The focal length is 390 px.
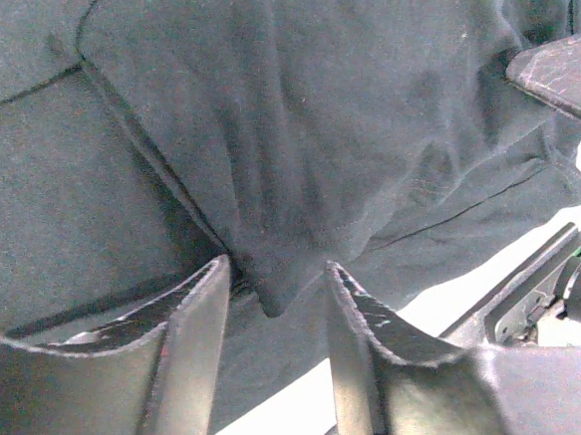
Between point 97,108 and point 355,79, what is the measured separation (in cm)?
10.7

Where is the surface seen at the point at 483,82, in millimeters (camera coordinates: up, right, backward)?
(72, 102, -205)

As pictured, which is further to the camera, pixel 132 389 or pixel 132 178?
pixel 132 178

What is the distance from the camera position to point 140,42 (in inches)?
5.14

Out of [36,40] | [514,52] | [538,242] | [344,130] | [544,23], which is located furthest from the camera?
[538,242]

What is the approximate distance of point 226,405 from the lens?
0.194m

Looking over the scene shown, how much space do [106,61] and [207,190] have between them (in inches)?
2.23

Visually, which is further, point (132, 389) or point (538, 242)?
point (538, 242)

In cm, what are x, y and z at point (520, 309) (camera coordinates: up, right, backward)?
(-7.0, 17.6, -29.4)

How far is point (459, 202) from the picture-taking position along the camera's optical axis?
9.17 inches

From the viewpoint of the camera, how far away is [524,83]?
0.575 ft

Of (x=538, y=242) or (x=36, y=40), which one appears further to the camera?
(x=538, y=242)

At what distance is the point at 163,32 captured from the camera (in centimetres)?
13.3

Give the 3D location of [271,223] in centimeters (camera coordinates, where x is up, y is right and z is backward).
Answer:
(-0.3, -0.8, -17.4)

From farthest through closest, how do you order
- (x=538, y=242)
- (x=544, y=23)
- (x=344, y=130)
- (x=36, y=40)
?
(x=538, y=242) > (x=544, y=23) > (x=344, y=130) > (x=36, y=40)

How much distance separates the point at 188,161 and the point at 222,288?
0.174 feet

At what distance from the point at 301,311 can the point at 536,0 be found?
8.44 inches

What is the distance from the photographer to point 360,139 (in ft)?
0.602

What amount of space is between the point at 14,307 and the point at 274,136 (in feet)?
0.377

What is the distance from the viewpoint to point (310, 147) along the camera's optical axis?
0.570ft

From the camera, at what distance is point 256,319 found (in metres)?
0.187

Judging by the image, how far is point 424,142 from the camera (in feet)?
0.643

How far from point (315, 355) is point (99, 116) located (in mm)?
158
